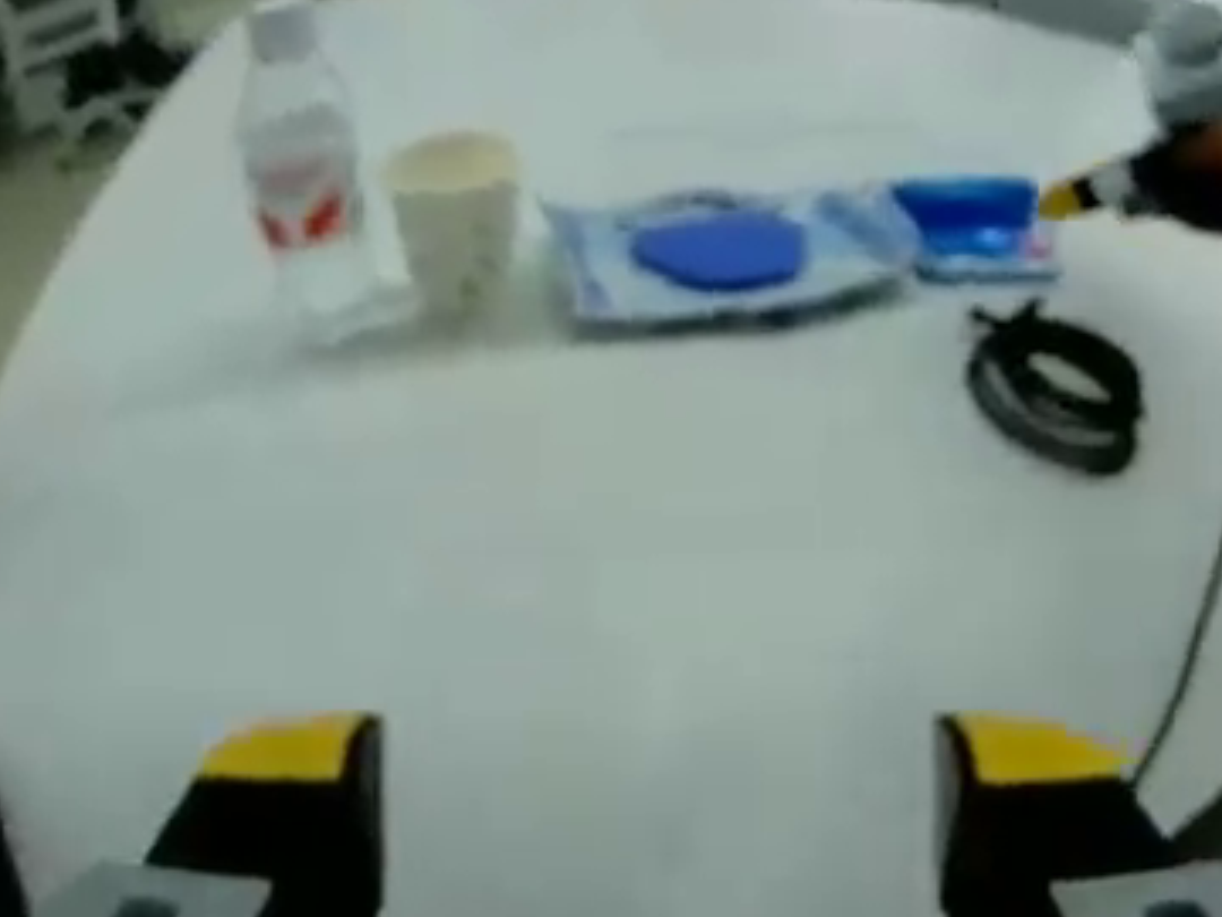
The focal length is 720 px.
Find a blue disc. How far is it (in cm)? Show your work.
Location: (734, 249)
Edge pixels: (633, 251), (806, 251)
Apparent span = 806 - 633 = 173 px
Real span ≈ 10.3 cm
Depth = focal length × real span / apparent span = 720 × 10.3 / 173 = 42.9 cm
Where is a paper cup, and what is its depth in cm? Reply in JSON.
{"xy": [453, 185], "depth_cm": 31.9}
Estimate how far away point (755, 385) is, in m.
0.35
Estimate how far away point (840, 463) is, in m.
0.32
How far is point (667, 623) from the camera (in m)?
0.26
